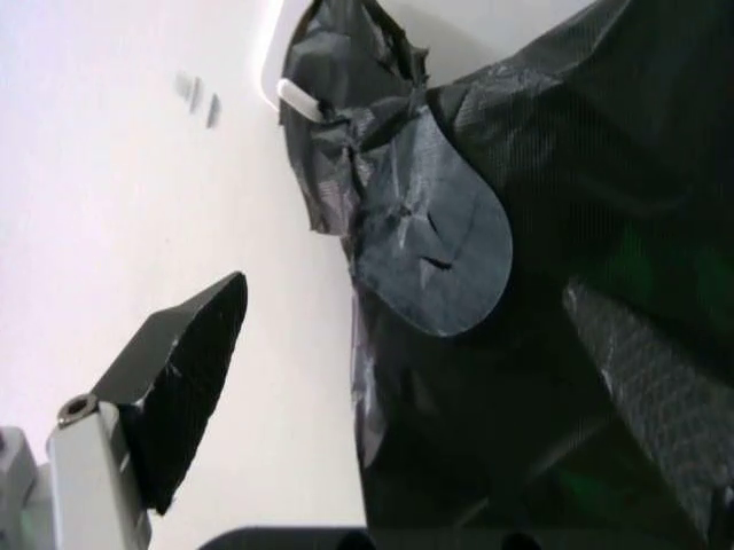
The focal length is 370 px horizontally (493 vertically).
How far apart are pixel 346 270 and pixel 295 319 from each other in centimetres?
5.2

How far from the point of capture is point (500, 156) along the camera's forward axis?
130 millimetres

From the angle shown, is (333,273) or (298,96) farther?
(333,273)

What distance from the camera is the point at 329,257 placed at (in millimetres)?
231

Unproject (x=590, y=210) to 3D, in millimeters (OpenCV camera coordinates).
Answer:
(74, -17, 121)

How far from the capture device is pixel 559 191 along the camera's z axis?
0.12m

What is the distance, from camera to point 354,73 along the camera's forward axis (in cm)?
14.7

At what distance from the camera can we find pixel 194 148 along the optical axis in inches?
9.10

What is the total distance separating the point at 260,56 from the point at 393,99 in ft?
0.31

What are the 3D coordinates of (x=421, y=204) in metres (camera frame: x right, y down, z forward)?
(0.023, -0.022, 0.146)

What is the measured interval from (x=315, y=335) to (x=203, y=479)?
0.666ft

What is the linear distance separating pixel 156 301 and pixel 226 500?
17.1 centimetres

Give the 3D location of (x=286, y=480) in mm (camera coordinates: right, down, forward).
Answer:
(-69, 134, 328)

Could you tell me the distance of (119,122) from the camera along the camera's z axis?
0.789 feet

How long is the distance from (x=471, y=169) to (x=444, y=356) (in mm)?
68

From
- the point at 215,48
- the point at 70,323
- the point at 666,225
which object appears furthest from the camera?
the point at 70,323

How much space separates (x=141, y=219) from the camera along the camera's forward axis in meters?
0.27

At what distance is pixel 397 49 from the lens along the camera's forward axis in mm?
145

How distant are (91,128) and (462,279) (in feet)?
0.84

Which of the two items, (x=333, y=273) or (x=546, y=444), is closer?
(x=546, y=444)

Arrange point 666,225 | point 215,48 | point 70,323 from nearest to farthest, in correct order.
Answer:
point 666,225, point 215,48, point 70,323

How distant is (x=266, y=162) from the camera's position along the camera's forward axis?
0.22 metres

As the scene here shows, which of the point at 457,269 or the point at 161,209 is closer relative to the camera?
the point at 457,269
